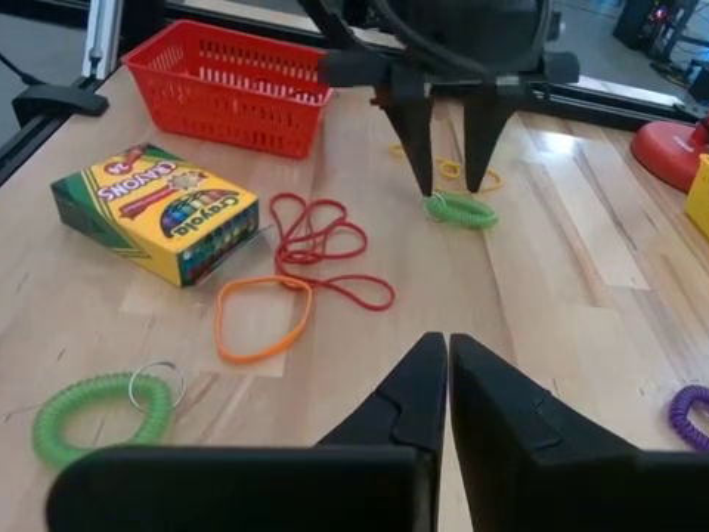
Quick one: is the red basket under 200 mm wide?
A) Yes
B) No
A

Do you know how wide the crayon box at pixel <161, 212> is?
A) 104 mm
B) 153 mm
A

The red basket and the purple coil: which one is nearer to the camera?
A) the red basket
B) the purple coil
B

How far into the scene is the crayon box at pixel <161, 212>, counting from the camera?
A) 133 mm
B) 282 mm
B

